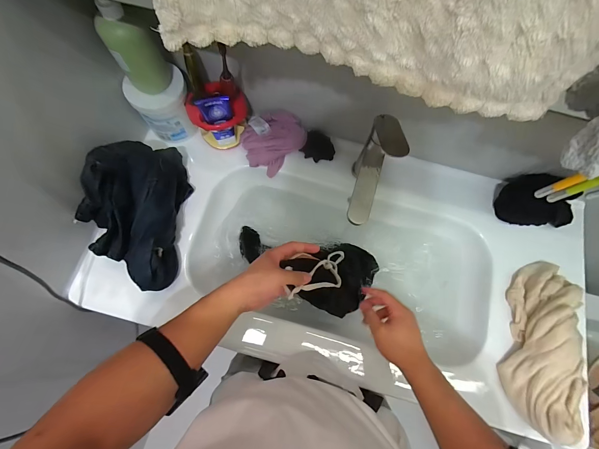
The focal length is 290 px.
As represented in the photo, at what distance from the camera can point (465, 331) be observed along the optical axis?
0.613m

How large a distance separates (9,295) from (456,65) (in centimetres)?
66.9

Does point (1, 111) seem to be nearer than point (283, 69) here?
Yes

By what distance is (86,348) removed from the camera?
2.178ft

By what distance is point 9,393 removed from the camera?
50.7 centimetres

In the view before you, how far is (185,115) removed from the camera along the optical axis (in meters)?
0.592

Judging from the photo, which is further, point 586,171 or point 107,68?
point 107,68

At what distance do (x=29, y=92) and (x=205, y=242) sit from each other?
14.42 inches

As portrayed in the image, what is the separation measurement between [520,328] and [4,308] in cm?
89.8

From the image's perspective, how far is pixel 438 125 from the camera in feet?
1.838

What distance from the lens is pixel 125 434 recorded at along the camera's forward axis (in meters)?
0.292

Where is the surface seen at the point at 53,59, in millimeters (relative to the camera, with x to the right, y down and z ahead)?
(-386, -259, 451)

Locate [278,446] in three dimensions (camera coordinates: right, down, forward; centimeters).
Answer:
(-1.8, 19.7, 25.5)

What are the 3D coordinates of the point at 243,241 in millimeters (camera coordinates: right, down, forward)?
(-132, 40, 672)

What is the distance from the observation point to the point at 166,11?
0.779ft

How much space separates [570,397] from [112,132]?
0.956 meters

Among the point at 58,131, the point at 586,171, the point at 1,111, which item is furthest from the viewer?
the point at 58,131

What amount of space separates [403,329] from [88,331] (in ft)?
2.243

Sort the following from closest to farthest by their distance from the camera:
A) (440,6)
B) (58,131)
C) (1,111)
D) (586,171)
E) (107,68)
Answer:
(440,6) → (586,171) → (1,111) → (58,131) → (107,68)

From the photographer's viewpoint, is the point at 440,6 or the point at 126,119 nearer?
the point at 440,6

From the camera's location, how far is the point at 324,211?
2.200ft

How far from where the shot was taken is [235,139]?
0.628 metres

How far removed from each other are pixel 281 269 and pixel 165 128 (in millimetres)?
407
